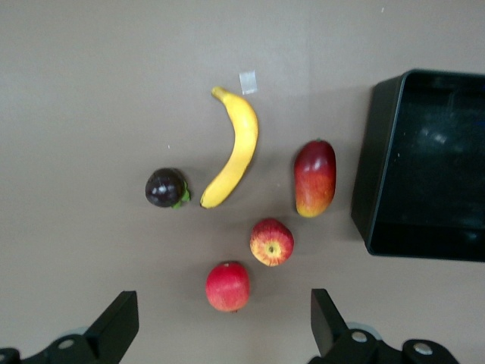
Am I to the right of the box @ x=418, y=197, meaning I should slide left? Write 1 for yes and 0 for no.

0

Robot, how far forward along the gripper's axis is the red apple @ x=271, y=243 from your fingertips? (Unit: cm)

28.4 centimetres

Sideways move to line up with the red apple @ x=271, y=243, please. (Unit: cm)

right 5.1 centimetres

how do i move the hand so it points straight at the banana, left/right and up/down
(Unit: cm)

right 0.5 centimetres and up 14.2 centimetres

Would moving the gripper 57 centimetres in its pointing direction leave it still before the box? Write 1 for yes and 0 for no.

0

